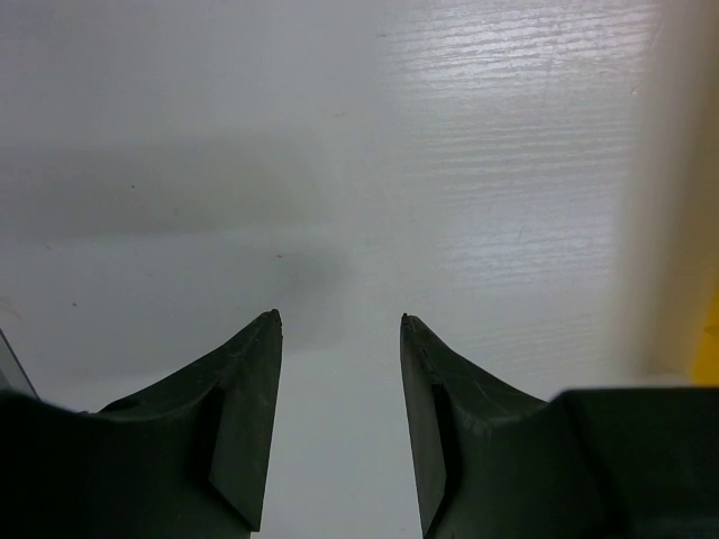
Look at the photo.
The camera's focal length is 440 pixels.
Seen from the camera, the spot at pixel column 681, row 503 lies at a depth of 30 mm.
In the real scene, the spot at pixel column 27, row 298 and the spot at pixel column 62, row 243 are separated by 33 mm, point to point.
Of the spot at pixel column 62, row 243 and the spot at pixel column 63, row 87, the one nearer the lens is the spot at pixel column 63, row 87.
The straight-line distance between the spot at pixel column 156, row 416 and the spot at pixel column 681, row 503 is 61 mm.
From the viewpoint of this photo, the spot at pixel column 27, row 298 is 188 mm away.
